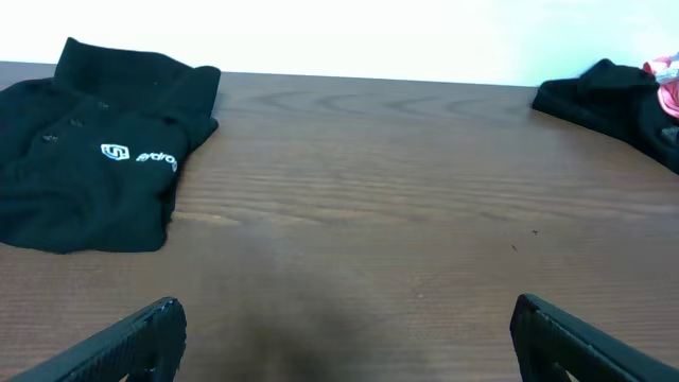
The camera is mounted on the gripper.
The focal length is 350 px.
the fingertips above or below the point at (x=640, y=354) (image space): above
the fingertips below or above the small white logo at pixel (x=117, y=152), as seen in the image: below
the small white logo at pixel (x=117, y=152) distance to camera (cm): 32.3
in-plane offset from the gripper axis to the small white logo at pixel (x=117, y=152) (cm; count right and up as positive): [-21.2, -3.6]
